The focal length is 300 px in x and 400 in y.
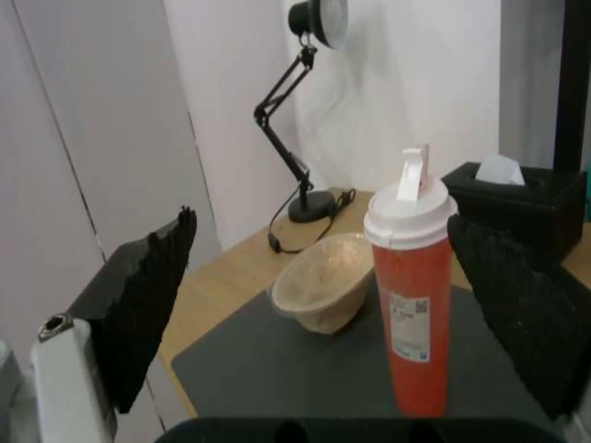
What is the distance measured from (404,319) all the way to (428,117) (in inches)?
23.23

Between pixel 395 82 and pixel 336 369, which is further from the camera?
pixel 395 82

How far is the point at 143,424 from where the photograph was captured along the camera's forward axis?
1117 mm

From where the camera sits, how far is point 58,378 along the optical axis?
0.06 m

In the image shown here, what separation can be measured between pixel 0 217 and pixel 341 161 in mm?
1038

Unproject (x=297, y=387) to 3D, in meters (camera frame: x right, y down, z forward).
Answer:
(0.002, 0.173, 0.412)

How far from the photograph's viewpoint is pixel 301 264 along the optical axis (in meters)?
0.54

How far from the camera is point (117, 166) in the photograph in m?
1.01

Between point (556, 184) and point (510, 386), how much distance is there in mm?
309

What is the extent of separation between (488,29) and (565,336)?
28.07 inches

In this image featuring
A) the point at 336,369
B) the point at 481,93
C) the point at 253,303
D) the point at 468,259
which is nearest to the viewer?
the point at 468,259

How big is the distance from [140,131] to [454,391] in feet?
3.54

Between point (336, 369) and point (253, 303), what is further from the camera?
point (253, 303)

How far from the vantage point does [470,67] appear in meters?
0.66

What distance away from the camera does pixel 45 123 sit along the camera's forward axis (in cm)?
88.7

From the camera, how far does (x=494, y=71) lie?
2.065 feet

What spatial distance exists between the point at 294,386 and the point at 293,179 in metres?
0.91

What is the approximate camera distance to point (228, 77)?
3.659ft

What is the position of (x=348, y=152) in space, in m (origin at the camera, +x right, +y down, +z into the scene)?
(0.175, -0.174, 1.011)

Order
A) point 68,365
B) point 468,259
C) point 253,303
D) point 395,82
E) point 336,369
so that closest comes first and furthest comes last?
point 68,365 < point 468,259 < point 336,369 < point 253,303 < point 395,82

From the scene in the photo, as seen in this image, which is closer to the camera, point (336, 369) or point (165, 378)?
point (336, 369)

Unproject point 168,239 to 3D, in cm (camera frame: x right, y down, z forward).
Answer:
(-4.3, 0.5, 10.0)

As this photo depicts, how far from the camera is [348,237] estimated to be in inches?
22.52
